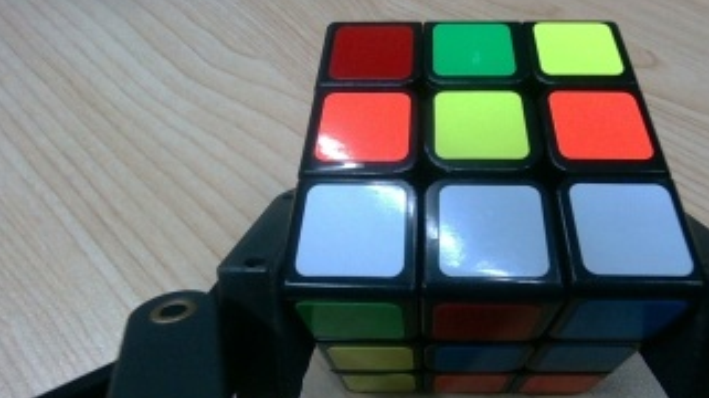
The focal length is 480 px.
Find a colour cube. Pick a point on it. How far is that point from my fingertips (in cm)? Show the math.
Where the fingertips would meet: at (456, 226), depth ≈ 11.2 cm
Colour cube: at (489, 268), depth ≈ 5.6 cm
Ahead = object depth - fingertip depth = 5.6 - 11.2 = -5.6 cm
Right of the fingertips ≈ -0.1 cm
Down from the fingertips ≈ 0.2 cm
Distance = √(ahead² + right² + down²) = √((-5.6)² + (-0.1)² + 0.2²) = 5.6 cm
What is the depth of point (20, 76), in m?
0.169
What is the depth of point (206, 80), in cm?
16.6
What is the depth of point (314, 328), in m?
0.064
